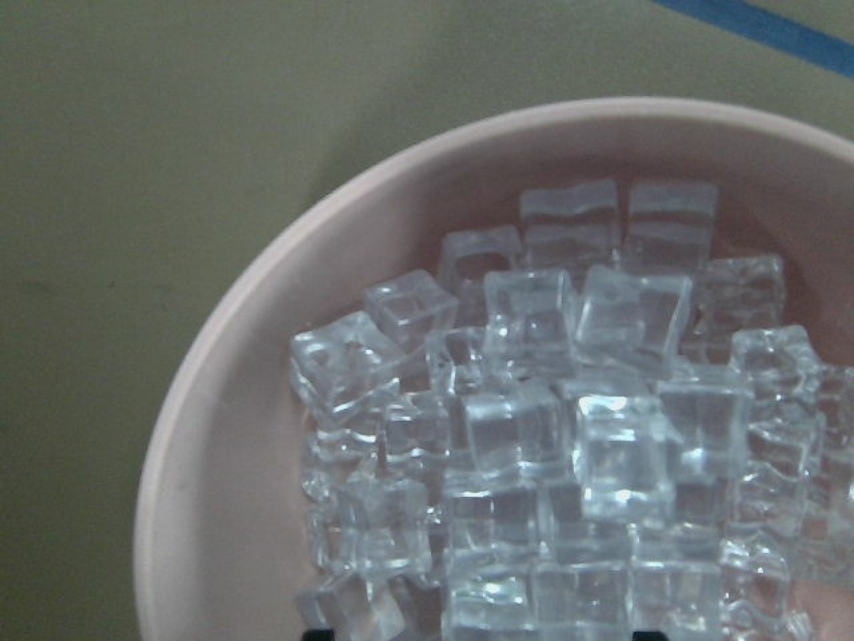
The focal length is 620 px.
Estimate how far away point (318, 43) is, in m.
0.211
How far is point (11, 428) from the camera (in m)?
0.234
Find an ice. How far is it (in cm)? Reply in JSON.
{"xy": [633, 319], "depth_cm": 15.4}
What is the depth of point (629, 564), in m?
0.168
